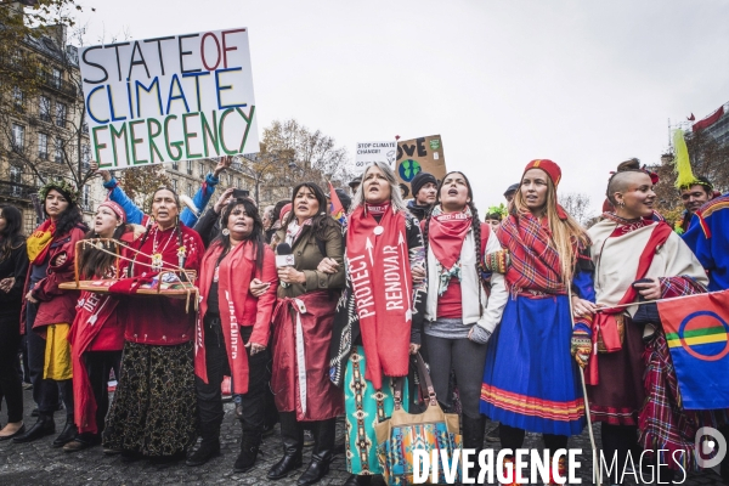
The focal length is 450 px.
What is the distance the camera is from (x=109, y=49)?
4.32 metres

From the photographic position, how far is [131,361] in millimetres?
3531

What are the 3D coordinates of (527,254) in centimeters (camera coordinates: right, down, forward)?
(103, 7, 282)

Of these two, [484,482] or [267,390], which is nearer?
[484,482]

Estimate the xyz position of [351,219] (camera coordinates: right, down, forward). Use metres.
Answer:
(-0.09, -0.17, 3.17)

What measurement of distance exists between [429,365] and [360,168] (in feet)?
15.3

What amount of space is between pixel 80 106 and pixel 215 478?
647 inches

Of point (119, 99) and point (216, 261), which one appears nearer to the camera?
point (216, 261)

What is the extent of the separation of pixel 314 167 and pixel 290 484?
3322 cm

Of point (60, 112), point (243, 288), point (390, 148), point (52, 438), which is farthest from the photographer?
point (60, 112)

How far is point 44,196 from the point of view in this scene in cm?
417

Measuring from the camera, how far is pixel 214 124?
4.27m

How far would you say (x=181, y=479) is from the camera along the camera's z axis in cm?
321

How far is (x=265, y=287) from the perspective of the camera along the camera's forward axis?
3.32 metres

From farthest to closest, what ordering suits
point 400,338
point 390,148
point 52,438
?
point 390,148 > point 52,438 > point 400,338

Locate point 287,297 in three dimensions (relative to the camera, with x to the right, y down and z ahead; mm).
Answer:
(-574, 402, 3332)

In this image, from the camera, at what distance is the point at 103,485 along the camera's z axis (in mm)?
3146

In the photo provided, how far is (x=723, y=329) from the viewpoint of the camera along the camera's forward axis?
8.25 ft

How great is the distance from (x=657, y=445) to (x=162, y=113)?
468 centimetres

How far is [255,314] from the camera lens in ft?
11.0

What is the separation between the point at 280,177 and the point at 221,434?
32.5 m

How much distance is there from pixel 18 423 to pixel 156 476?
76.0 inches

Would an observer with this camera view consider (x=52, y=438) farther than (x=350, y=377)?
Yes
